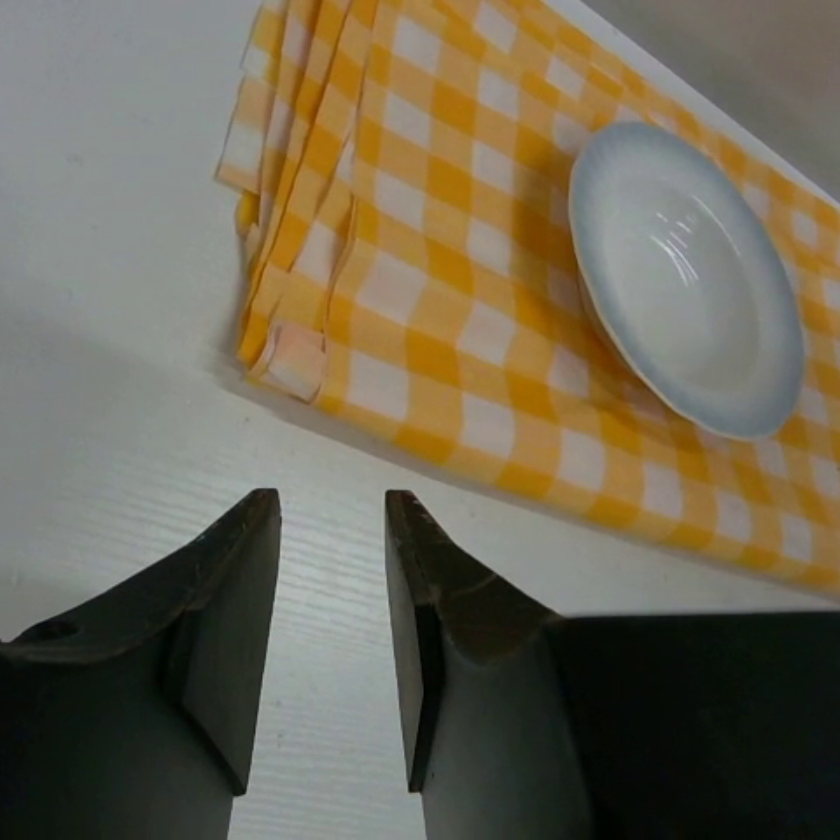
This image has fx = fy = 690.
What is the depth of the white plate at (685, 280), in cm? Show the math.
Actual size ≈ 17.6 cm
Edges: (607, 127), (761, 434)
Size in the image = √((761 − 607)² + (434 − 127)²) = 343 px
Depth = focal length × actual size / size in the image = 690 × 17.6 / 343 = 35.4 cm
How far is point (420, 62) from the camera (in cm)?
33.7
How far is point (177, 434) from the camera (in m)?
0.241
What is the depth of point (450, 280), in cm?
29.7
